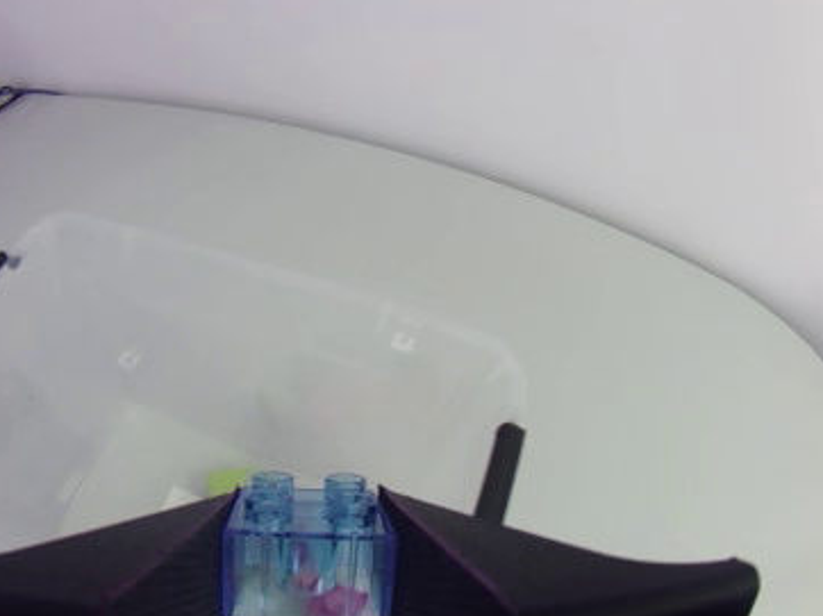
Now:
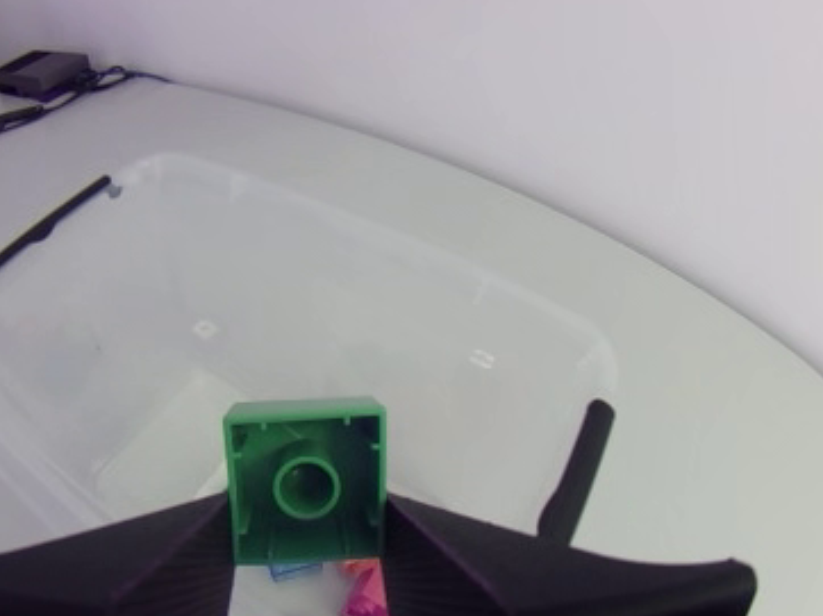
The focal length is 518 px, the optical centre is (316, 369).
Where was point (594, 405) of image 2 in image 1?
[503, 428]
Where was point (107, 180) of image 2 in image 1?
[5, 256]
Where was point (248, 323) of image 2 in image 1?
[168, 361]
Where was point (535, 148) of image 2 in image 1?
[434, 115]
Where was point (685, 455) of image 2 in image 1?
[619, 407]
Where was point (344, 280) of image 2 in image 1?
[249, 318]
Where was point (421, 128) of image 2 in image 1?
[316, 108]
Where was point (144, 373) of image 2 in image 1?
[79, 422]
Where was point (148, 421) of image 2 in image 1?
[93, 463]
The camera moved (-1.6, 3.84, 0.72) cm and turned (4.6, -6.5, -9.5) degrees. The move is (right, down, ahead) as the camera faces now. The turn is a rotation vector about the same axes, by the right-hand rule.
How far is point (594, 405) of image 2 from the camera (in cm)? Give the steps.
Match in image 1: (503, 428)
Lens distortion: too large to triangulate
Depth by eye ~ 17.1 cm
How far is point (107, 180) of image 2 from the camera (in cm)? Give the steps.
Match in image 1: (5, 256)
Lens distortion: too large to triangulate
Depth by eye ~ 26.3 cm
